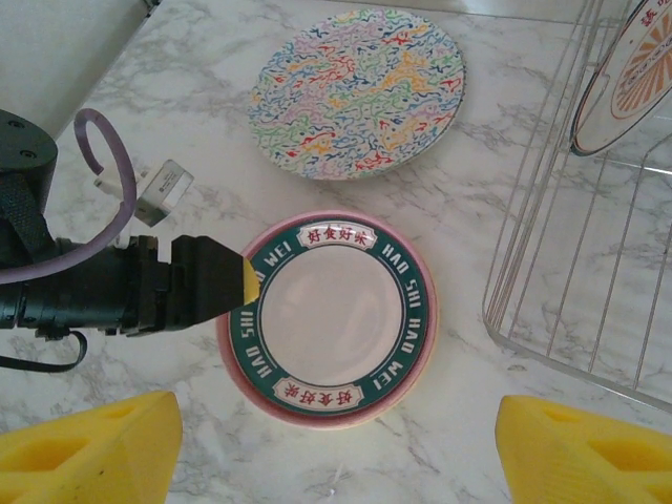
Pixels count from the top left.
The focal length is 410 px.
1. Which is nearer to the camera, would you say: the dish rack at pixel <546, 264> or pixel <190, 212>? Answer in a sentence.
It looks like the dish rack at pixel <546, 264> is nearer.
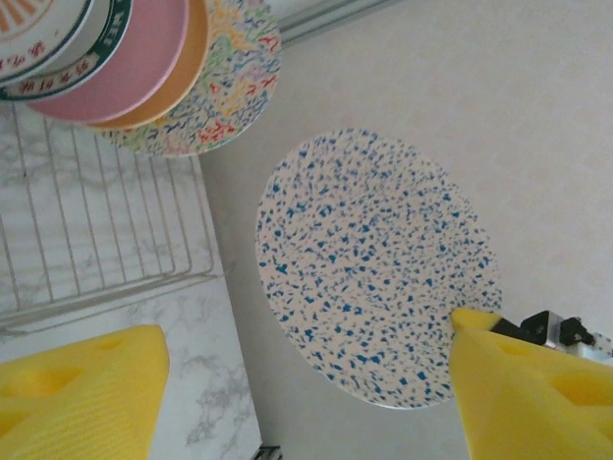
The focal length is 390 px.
2. Which is nearer to the camera, would you say: the standing plates at pixel <121, 62> or pixel <397, 63>? Answer in a sentence.
It looks like the standing plates at pixel <121, 62> is nearer.
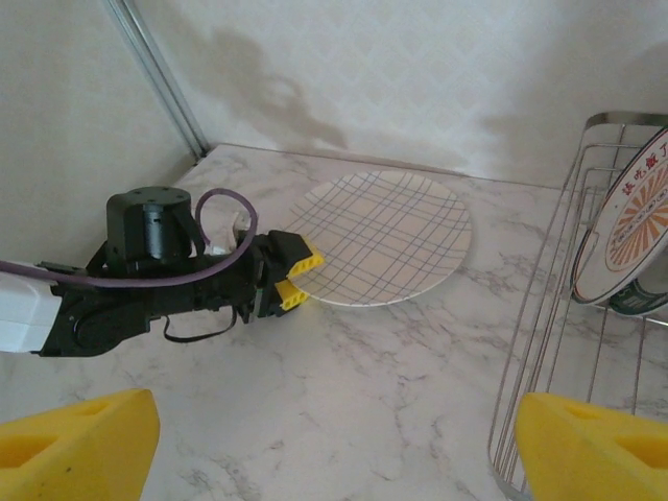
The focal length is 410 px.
3. Which is nearer to the camera, would you say: the grid-lined plate at pixel <381, 238> or pixel <318, 462>? Answer in a sentence.
It looks like pixel <318, 462> is nearer.
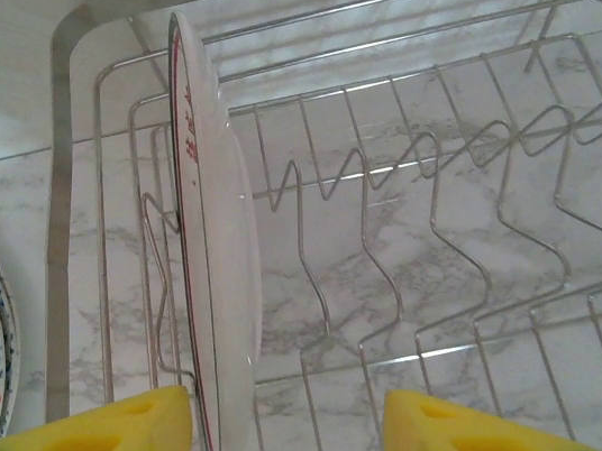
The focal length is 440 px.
4. Which is nearer to the camera, would you say: pixel <266, 140> or pixel <131, 383>? Answer in a sentence.
It looks like pixel <131, 383> is nearer.
